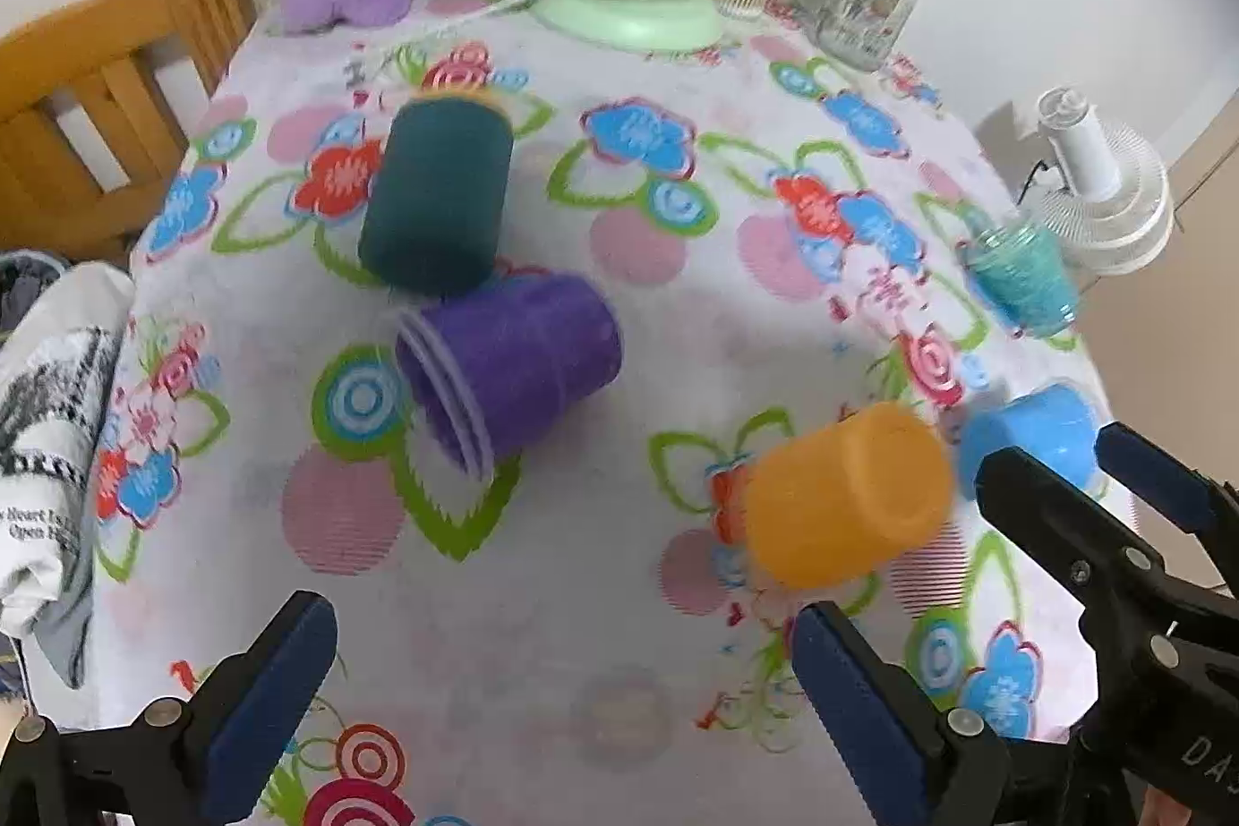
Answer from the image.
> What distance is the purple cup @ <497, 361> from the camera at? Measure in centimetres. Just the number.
18.4
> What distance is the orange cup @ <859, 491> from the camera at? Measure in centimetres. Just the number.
15.9
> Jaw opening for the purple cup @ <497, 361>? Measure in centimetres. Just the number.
5.7
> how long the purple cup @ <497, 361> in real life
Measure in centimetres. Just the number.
8.8
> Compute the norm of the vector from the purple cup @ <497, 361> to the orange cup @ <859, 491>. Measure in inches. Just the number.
5.1
